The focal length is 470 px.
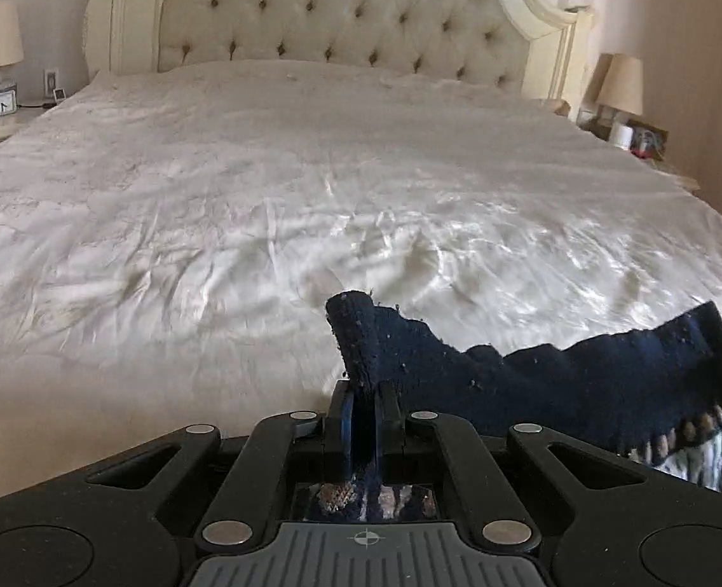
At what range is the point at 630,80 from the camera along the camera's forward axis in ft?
4.784

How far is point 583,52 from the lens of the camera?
144.3 centimetres

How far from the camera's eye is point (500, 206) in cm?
74.5

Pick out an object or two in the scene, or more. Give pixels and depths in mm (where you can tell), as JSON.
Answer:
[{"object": "headboard", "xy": [346, 0], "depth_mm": 1268}, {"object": "patterned knit sweater", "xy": [594, 388]}, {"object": "bed", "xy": [257, 217], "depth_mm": 587}]

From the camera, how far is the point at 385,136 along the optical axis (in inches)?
38.63

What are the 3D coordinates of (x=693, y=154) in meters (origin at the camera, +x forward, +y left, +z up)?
(1.759, -1.581, 0.646)

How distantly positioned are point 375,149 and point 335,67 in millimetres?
561

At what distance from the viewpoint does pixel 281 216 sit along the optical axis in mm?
598

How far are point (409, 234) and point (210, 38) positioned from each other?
1.121 meters

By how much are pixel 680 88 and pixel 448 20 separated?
1.162 meters

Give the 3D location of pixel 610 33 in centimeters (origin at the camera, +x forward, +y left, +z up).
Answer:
(145.8, -98.1, 101.8)

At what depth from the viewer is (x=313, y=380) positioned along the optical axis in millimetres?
355

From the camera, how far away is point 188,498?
7.3cm

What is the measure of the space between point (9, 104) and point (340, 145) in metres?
1.174

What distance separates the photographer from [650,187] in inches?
37.75

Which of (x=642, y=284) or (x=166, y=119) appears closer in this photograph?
(x=642, y=284)

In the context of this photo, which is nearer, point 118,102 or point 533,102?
point 118,102

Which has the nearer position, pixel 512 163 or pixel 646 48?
pixel 512 163
